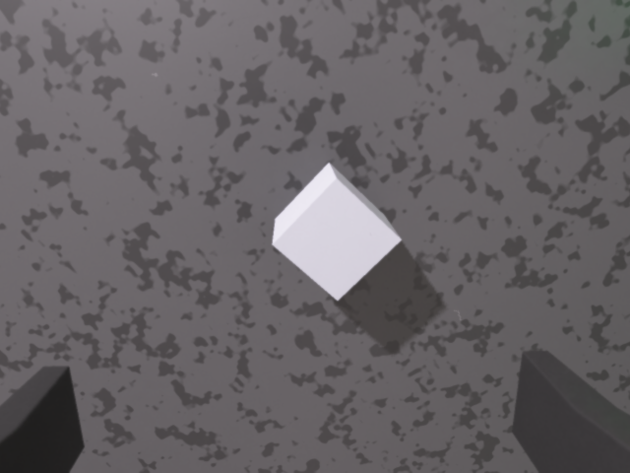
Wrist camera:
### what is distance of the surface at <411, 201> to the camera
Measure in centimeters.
18.6 cm

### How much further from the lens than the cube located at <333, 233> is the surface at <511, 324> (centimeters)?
5.0 cm

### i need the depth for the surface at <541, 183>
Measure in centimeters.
18.7 cm

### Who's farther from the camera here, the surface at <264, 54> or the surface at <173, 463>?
the surface at <173, 463>

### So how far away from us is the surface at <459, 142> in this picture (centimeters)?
18.0 cm

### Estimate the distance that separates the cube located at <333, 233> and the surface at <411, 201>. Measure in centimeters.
4.6 cm

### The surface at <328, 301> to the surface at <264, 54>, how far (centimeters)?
10.2 cm

